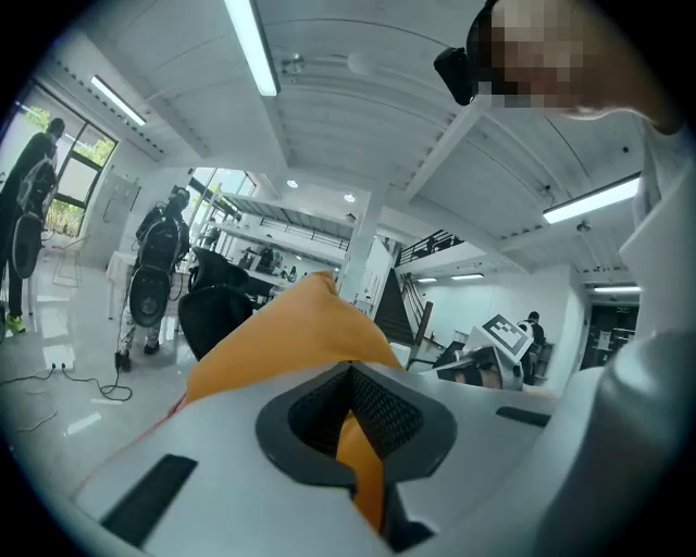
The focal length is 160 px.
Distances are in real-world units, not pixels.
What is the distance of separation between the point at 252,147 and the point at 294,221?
1588 mm

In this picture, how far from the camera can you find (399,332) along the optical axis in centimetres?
491.4

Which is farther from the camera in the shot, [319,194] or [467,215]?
[319,194]

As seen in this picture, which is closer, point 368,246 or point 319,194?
point 368,246

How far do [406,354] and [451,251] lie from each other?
3.904 meters

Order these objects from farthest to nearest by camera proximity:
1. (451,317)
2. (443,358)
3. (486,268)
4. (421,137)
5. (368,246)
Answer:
(451,317)
(486,268)
(368,246)
(443,358)
(421,137)

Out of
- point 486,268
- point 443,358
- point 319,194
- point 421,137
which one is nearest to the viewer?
point 421,137

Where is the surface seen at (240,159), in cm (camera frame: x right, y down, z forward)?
(-198.4, -222.4, 230.3)

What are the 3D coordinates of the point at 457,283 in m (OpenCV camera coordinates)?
(3.560, 0.118, 4.820)

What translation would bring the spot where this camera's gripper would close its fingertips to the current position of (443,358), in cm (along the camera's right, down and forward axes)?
(113.5, 90.1, 161.0)

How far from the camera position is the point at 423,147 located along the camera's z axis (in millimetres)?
1477

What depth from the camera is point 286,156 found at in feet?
6.781

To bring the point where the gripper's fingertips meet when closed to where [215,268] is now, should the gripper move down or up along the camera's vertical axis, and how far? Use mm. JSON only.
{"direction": "up", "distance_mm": 110}

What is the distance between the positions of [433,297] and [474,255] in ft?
9.587

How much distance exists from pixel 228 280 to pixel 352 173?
2.359 meters

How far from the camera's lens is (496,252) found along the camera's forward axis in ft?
8.134

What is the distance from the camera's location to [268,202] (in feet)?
5.805

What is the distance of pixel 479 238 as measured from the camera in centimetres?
245.6

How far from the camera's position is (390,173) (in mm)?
2105

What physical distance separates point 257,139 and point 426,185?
267.4cm

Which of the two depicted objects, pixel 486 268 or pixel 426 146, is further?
pixel 486 268

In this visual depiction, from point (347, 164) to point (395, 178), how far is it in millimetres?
752

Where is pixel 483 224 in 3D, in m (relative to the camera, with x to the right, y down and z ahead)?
(2.346, -0.963, 2.314)

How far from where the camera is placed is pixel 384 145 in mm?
1645

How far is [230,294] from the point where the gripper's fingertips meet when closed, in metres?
1.019

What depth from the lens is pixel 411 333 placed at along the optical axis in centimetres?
490.6

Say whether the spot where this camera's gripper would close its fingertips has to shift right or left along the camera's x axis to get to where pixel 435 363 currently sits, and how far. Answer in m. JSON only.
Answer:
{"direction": "right", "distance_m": 1.064}
